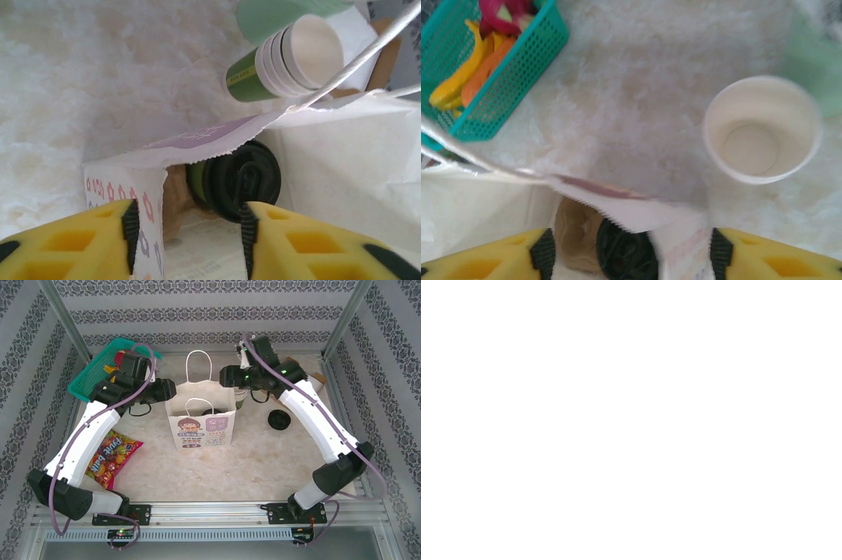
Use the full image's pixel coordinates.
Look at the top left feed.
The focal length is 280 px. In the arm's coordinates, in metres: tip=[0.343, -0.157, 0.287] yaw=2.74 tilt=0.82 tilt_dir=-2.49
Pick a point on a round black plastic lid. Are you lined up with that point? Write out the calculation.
Round black plastic lid: at (239, 181)
Where the gripper would land if it went straight down: (155, 205)
Offset right in the picture ≈ 0.130 m
Offset up in the picture ≈ 0.009 m
Picture right, in the arm's axes = (cos(yaw), sin(yaw)) = (cos(2.74), sin(2.74)) = (-0.920, 0.391)
Picture up, in the arm's axes = (-sin(yaw), cos(yaw)) = (-0.391, -0.920)
Move = offset right * picture right + offset up * picture up = 0.130 * (-0.920, 0.391) + 0.009 * (-0.391, -0.920) = (-0.123, 0.043) m
Goal = tip + move = (0.343, -0.157) + (-0.123, 0.043) = (0.220, -0.114) m
Length of the move = sqrt((-0.123)^2 + 0.043^2) = 0.130 m
Lined up (within 0.02 m)? 0.130 >= 0.02, so no
